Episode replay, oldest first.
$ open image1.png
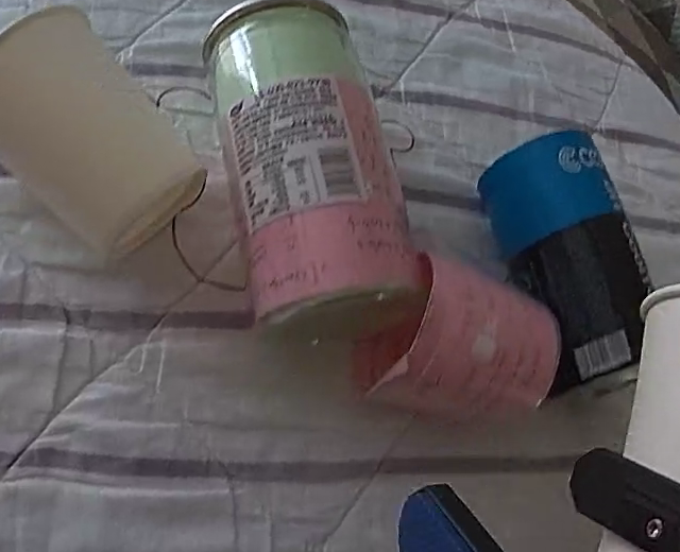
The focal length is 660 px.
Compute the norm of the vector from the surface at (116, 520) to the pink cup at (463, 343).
About 14.0cm apart.
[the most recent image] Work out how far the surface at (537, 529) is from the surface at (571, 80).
About 26.1cm apart.
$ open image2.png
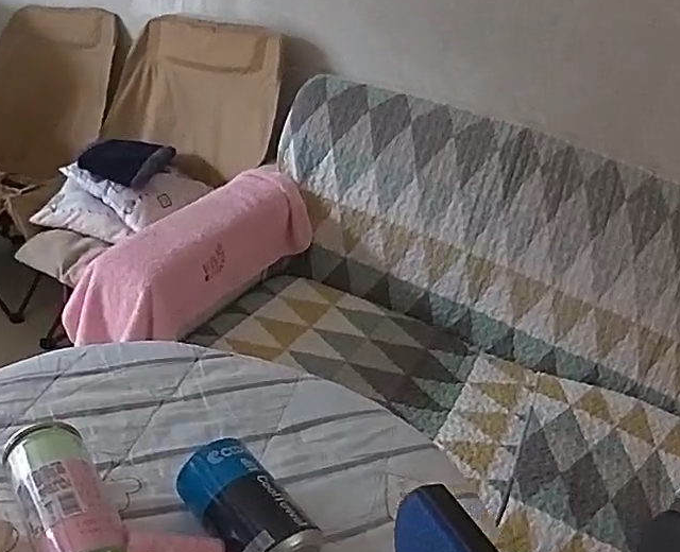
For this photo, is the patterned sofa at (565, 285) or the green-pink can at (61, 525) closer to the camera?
The green-pink can sits closer.
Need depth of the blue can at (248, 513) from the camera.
Roughly 42.7cm.
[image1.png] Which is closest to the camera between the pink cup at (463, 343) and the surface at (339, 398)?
That's the pink cup at (463, 343).
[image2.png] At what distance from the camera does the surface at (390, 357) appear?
The surface at (390, 357) sits about 132.8cm away.
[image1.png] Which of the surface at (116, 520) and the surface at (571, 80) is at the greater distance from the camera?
The surface at (571, 80).
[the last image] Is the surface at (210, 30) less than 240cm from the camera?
yes
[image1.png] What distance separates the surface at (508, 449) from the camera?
Looks like 28.0cm.
